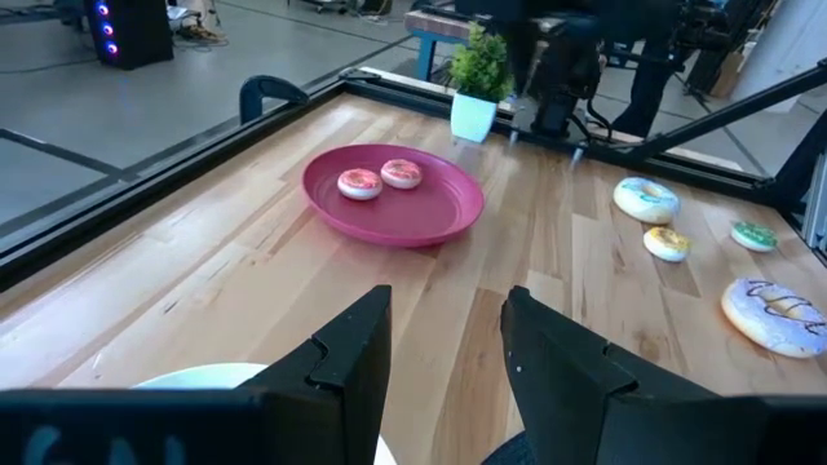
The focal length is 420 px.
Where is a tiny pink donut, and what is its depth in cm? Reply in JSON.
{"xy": [401, 169], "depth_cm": 50.4}
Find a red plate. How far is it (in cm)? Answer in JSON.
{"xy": [418, 217], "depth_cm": 45.7}
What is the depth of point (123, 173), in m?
2.060
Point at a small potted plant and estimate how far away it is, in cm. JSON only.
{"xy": [481, 76], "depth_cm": 61.3}
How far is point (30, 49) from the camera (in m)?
3.203
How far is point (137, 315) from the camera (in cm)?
29.8
